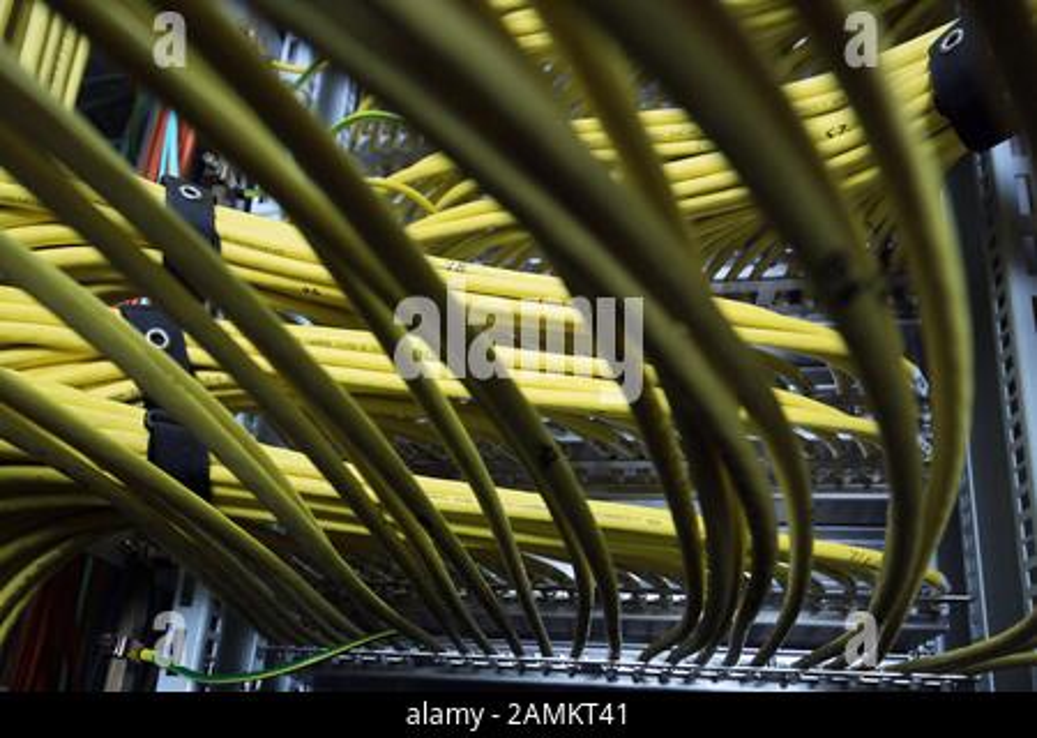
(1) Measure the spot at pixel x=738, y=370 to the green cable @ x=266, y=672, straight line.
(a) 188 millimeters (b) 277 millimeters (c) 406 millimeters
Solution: (c)
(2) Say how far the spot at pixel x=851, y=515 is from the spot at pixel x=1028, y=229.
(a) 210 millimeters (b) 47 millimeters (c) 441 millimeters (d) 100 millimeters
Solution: (a)
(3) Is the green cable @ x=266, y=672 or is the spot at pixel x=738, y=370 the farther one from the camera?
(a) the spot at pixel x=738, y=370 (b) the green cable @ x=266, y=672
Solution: (b)
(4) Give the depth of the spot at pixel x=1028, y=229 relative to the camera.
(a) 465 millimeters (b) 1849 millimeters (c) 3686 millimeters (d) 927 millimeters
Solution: (d)
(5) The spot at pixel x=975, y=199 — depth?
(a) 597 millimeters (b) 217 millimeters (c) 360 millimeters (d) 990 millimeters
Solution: (d)
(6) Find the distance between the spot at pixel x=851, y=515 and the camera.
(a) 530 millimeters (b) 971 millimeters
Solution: (b)
